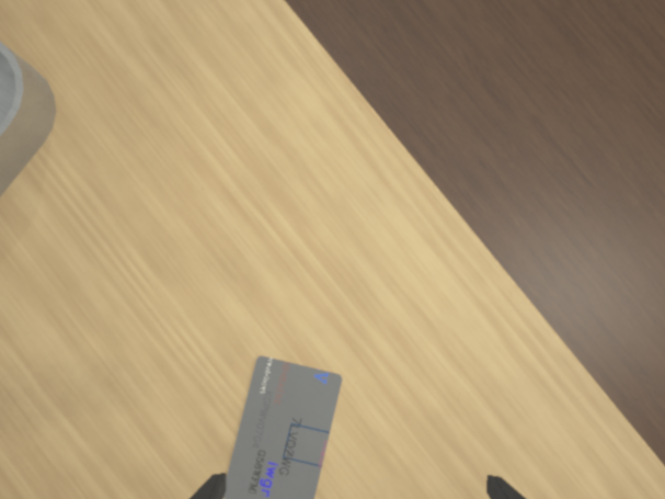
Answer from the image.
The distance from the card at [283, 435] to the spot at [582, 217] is 39.9 inches.
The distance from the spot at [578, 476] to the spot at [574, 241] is 34.9 inches.
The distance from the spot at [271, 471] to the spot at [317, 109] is 8.9 inches.
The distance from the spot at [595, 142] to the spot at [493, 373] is 39.6 inches.
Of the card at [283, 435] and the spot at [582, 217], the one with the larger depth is the spot at [582, 217].
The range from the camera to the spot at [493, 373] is 11.0 inches.
